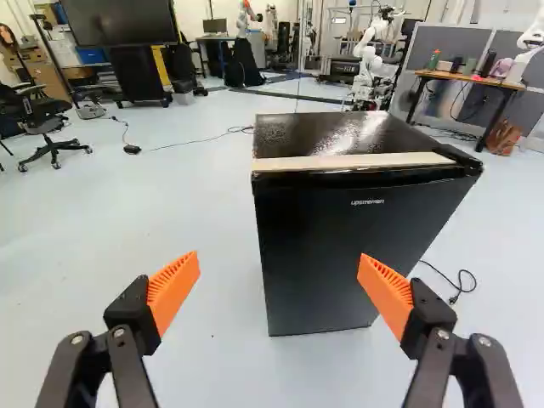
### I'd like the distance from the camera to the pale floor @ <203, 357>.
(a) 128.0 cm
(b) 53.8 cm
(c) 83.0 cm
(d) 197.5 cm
(c)

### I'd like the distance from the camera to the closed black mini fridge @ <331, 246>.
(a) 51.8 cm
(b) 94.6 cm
(a)

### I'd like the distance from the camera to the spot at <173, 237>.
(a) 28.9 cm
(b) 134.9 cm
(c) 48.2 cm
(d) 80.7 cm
(b)

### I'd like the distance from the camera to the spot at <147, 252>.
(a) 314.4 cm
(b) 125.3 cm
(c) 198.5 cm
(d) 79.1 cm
(b)

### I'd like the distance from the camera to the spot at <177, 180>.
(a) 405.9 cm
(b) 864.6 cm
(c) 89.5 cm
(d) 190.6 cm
(d)

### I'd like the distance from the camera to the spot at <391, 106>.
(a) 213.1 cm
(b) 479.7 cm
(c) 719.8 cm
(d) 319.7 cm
(d)

